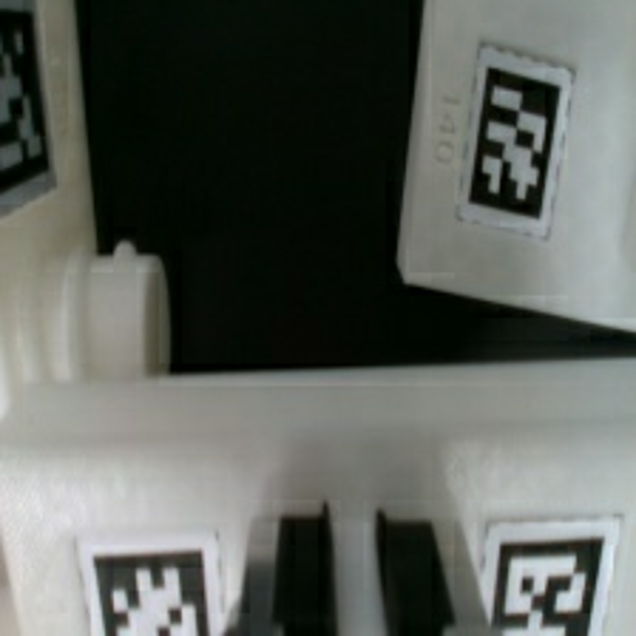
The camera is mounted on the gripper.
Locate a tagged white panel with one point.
526,157
